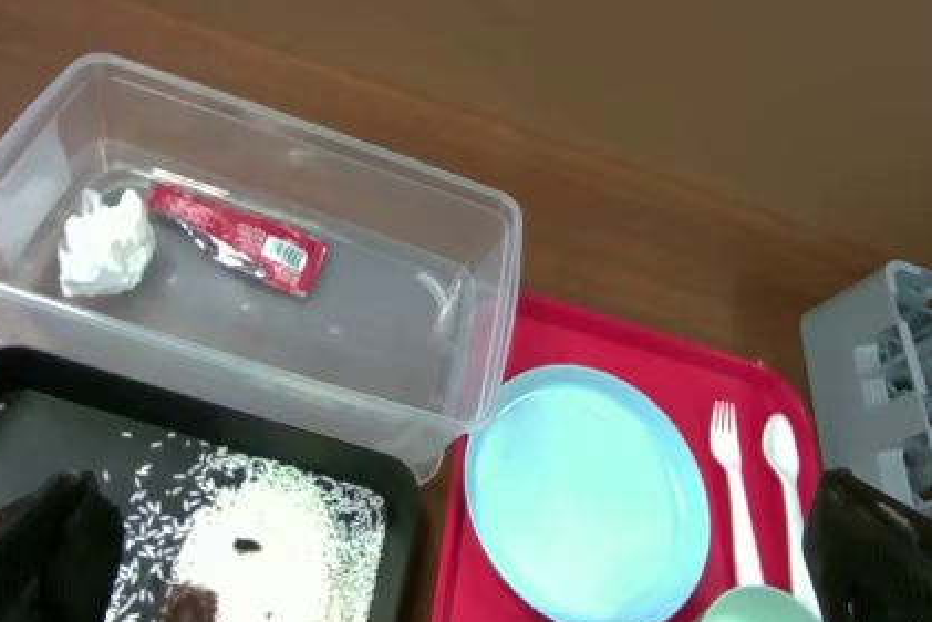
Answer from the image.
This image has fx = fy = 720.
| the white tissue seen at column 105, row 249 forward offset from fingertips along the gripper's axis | 33.5cm. |
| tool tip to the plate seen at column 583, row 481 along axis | 31.8cm. |
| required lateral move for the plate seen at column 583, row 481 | Right. |
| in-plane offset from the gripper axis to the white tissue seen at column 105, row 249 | Left: 22.7cm; down: 12.3cm. |
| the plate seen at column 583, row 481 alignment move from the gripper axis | Right: 8.4cm; down: 29.9cm. |
